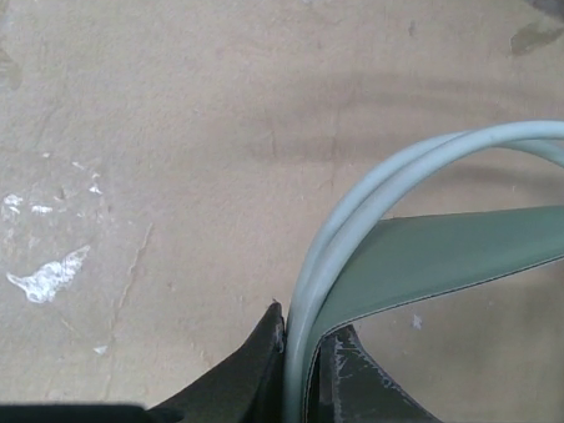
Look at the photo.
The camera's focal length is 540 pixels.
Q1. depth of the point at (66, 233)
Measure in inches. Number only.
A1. 8.7

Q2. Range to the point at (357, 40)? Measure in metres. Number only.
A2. 0.244

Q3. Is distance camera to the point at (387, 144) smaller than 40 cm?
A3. yes

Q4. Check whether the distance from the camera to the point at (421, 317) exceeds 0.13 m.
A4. yes

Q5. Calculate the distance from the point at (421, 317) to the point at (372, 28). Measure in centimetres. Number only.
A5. 13.5

